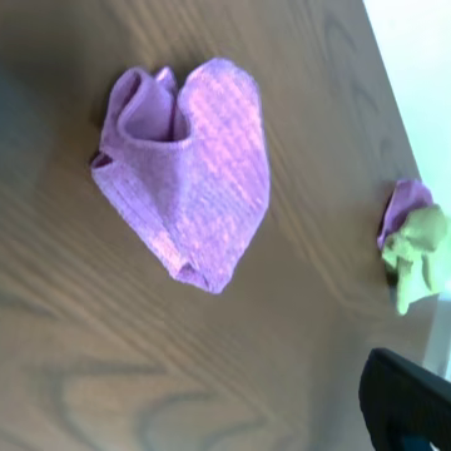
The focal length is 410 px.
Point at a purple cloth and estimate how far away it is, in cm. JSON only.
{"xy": [179, 164], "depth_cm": 22.3}
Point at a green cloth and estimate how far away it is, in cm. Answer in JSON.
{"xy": [424, 248], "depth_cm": 60.4}
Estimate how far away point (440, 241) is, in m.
0.60
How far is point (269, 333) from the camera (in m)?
0.44
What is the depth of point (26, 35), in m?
0.23
